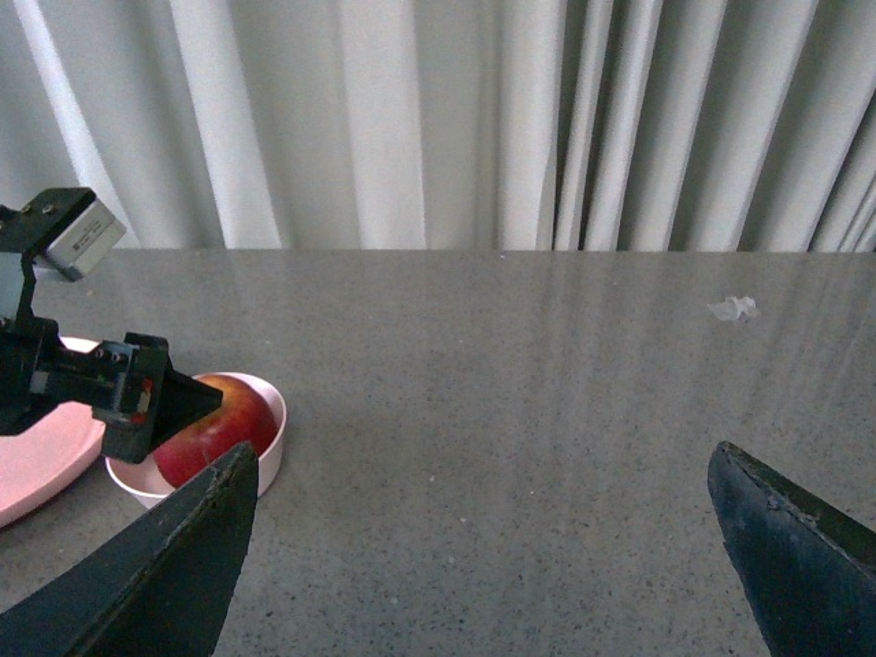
[INFO] the plate near (44, 459) fingertip range (centimetres): 43.7
[INFO] the bowl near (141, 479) side relative to gripper (left/right): left
[INFO] the apple ahead of fingertips along the gripper's axis (centimetres): 20.8
[INFO] forward distance from the gripper tips along the gripper's pointing direction to the bowl (centimetres): 19.4
[INFO] Image up/down needed from the tool axis for the bowl: down
